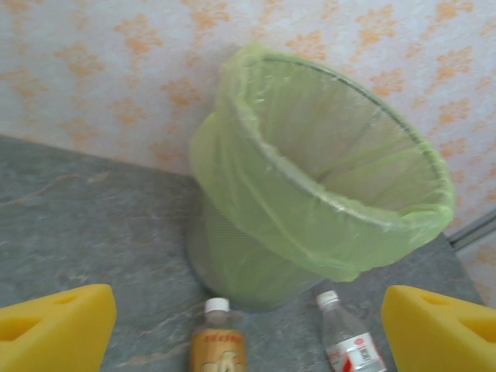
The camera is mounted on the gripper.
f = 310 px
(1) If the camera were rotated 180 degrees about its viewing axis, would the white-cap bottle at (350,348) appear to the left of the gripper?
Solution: yes
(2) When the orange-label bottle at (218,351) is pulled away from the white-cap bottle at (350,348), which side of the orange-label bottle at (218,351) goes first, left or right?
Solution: left
